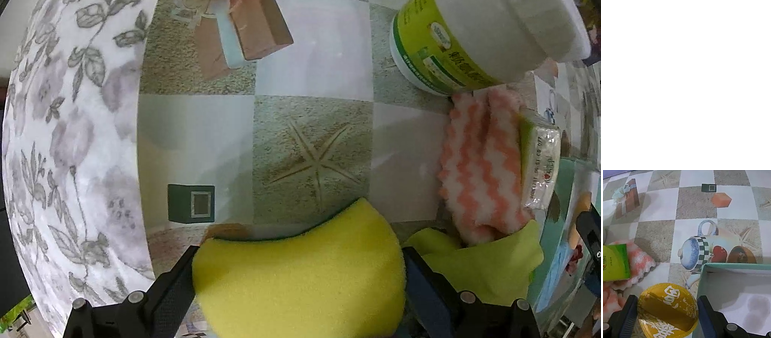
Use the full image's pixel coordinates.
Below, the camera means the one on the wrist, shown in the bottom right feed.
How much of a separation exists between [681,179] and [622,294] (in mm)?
218

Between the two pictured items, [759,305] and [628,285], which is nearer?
[759,305]

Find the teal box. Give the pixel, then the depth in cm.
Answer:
(759, 267), 14.9 cm

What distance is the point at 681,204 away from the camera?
0.736 feet

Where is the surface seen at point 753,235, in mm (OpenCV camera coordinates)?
(91, -26, 187)

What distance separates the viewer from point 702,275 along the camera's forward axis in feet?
0.49

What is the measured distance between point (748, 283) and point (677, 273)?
9.1 cm

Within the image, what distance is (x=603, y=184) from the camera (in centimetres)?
29.7

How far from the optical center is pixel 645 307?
0.349 feet

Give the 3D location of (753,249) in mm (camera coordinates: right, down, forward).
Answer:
(88, -6, 180)

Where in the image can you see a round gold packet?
(668, 312)

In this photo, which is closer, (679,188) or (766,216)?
(766,216)

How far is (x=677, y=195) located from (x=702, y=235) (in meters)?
0.09

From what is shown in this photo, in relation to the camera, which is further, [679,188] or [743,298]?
[679,188]

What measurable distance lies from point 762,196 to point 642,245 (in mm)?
206

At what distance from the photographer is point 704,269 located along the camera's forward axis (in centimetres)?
15.5

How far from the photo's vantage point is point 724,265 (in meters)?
0.15

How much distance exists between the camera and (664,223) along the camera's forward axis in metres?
0.22

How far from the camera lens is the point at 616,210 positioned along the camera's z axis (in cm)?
24.8
